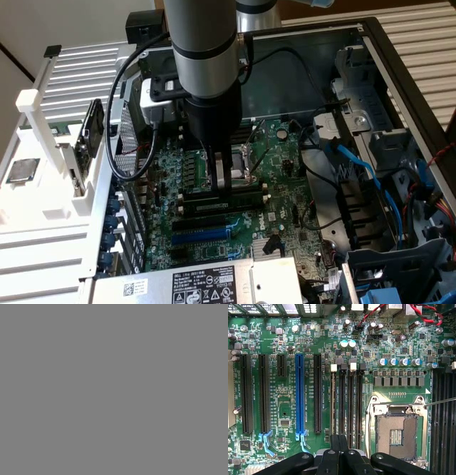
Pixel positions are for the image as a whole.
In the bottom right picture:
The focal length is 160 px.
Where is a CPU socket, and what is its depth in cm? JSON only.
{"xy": [397, 432], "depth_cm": 19.5}
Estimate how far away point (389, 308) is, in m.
0.160
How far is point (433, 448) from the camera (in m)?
0.198
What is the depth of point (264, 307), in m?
0.160
